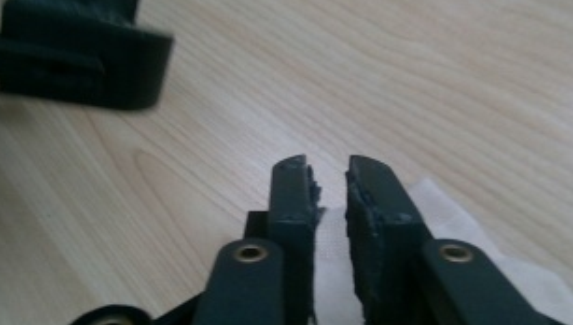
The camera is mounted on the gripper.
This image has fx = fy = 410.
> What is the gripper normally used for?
It is used for grasping and holding objects.
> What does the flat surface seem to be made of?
It seems to be made of wood or a wood-look laminate.
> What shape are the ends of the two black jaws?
The ends of the jaws are rounded.
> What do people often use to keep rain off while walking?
An umbrella
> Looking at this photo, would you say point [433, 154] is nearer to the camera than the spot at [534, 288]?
Nope.
